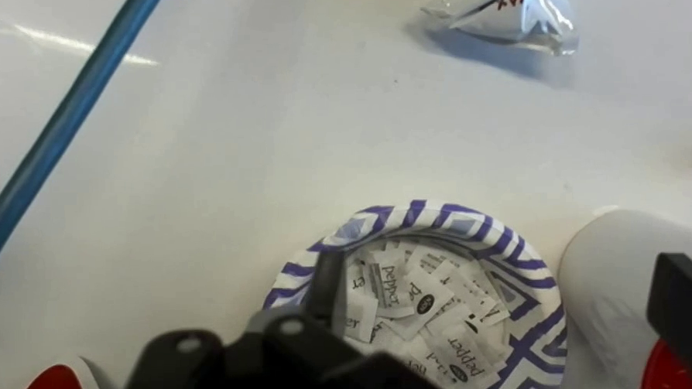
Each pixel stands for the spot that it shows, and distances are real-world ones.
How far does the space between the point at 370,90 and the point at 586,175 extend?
118 mm

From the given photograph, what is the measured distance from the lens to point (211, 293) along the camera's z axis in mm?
300

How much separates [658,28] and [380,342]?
21.0cm

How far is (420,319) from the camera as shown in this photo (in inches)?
11.41

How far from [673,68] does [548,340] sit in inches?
5.77

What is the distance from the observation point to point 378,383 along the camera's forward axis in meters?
0.089

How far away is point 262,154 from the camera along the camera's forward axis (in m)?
0.283

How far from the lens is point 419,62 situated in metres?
0.271

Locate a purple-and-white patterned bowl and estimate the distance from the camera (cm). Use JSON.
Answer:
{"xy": [525, 266], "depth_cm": 25.4}

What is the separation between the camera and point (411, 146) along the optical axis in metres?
0.281

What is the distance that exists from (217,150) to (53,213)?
8.7cm

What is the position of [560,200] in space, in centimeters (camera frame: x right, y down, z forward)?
(11.1, 0.3, 28.5)

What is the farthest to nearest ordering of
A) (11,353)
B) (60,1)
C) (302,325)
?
(11,353), (60,1), (302,325)

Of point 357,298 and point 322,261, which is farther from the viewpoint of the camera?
point 357,298

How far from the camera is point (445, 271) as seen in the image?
0.283 meters

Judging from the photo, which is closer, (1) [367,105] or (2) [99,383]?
(1) [367,105]

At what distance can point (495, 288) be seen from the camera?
289 millimetres

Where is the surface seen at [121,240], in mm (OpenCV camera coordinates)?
(-112, 24, 295)
